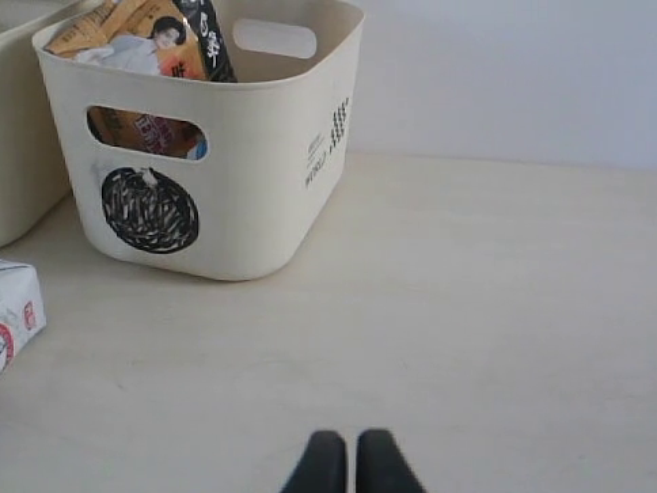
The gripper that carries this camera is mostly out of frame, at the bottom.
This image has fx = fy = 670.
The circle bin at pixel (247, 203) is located 323 mm from the end effector's fingertips.
